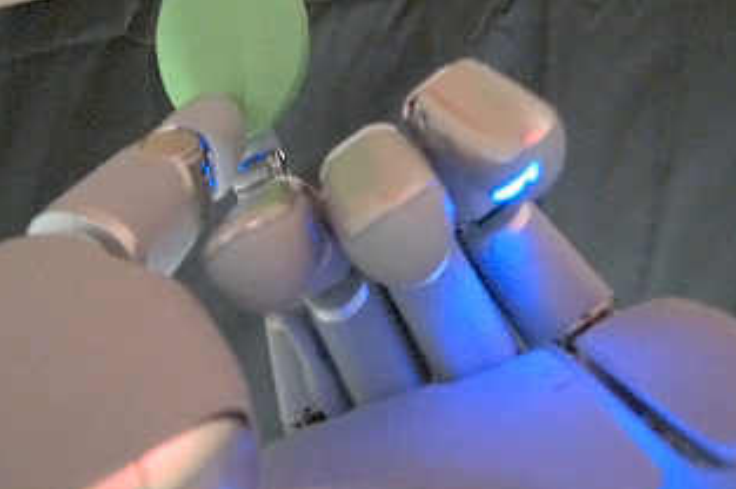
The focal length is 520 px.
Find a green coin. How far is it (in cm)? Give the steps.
Location: (233, 17)
Edge pixels: (160, 4), (306, 59)
Apparent size = sqrt((306 - 160)^2 + (59 - 4)^2) = 156 px
Real size ≈ 3.7 cm
Distance from the camera = focal length * real size / apparent size = 520 * 3.7 / 156 = 12.3 cm
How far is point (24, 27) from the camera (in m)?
0.589
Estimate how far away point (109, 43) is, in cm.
56.1
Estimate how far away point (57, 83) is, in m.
0.588
